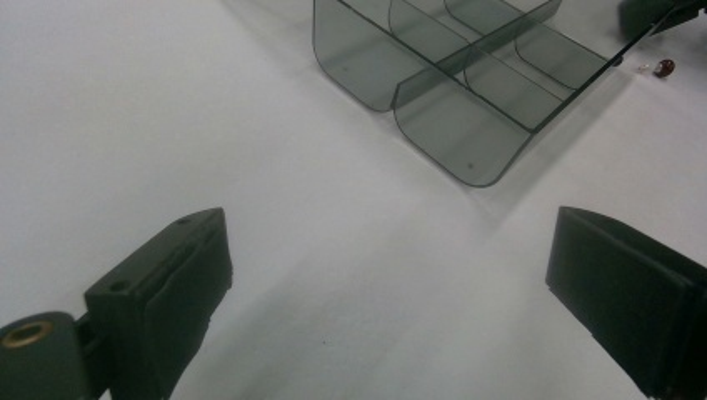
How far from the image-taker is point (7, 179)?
0.460 ft

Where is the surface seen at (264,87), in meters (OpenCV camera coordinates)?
(-0.047, -0.059, 0.190)

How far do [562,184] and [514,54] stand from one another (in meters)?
0.106

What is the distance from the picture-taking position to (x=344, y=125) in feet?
0.599

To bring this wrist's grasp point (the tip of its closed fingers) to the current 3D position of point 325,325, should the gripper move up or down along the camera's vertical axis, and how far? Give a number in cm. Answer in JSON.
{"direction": "down", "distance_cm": 3.6}

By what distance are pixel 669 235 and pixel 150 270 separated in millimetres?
216

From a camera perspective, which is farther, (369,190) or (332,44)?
(332,44)

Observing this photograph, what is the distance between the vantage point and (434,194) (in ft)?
0.545

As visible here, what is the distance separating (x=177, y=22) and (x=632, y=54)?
31.6 centimetres

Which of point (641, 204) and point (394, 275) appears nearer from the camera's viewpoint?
point (394, 275)

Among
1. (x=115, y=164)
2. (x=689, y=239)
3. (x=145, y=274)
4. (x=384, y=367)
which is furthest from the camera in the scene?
(x=689, y=239)

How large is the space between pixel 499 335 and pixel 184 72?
19.2 cm

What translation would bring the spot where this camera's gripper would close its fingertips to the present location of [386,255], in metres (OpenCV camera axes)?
(0.003, 0.015, 0.032)

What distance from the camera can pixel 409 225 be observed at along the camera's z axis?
0.507ft

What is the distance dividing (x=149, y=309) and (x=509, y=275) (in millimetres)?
132

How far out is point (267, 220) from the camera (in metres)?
0.146

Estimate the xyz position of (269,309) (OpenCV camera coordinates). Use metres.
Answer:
(-0.030, 0.038, 0.127)

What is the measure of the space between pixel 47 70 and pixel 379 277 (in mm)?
188

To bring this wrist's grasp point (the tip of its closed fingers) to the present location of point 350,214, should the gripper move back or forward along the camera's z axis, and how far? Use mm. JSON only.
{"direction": "forward", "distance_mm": 40}

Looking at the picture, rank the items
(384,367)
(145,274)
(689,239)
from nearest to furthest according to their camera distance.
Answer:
(145,274) < (384,367) < (689,239)

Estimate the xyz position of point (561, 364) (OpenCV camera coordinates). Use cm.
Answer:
(7.5, 6.0, 13.0)

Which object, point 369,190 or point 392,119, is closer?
point 369,190

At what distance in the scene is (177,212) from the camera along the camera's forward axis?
143 millimetres

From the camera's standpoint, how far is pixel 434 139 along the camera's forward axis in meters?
0.171

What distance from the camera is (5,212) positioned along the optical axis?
0.436 feet

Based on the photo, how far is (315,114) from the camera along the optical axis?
0.184m

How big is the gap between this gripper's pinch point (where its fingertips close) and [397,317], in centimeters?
4.0
